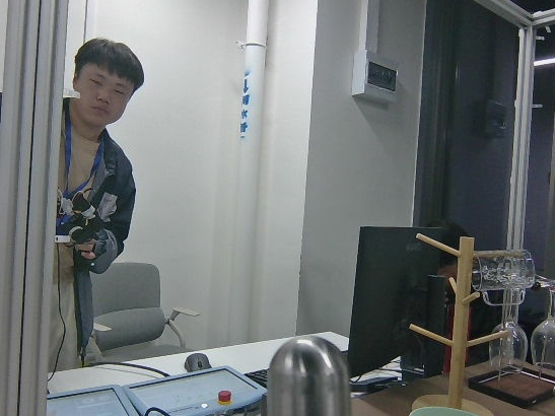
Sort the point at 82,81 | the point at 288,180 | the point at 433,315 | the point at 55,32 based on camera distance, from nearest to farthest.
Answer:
1. the point at 55,32
2. the point at 433,315
3. the point at 82,81
4. the point at 288,180

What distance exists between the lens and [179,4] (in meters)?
2.72

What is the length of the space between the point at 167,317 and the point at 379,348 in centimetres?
198.6

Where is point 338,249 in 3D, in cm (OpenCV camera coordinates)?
(34.1, 23.1, 264.1)

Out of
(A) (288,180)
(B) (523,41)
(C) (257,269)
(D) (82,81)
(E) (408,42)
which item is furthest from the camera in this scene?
(E) (408,42)

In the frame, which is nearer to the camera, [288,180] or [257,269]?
[288,180]

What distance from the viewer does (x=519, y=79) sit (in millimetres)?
1271

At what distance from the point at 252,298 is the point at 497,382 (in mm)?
1820

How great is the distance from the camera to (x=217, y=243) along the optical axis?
2.95 meters

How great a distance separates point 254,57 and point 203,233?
1080mm

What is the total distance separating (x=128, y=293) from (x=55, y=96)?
2.10 meters

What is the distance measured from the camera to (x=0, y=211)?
541 mm

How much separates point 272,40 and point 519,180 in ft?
6.04

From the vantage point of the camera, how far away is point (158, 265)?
2.74 meters

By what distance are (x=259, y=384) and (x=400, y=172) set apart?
206.6 centimetres

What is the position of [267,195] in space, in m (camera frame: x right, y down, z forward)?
(-0.058, -0.072, 2.702)

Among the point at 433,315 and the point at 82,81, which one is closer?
the point at 433,315

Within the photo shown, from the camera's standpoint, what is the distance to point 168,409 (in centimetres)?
100.2

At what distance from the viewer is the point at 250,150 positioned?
268.6 cm

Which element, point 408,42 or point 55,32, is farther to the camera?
point 408,42

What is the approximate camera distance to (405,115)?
295.8cm

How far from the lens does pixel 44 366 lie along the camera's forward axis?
0.56m

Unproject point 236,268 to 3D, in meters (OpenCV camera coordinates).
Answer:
(-0.235, 0.351, 2.730)
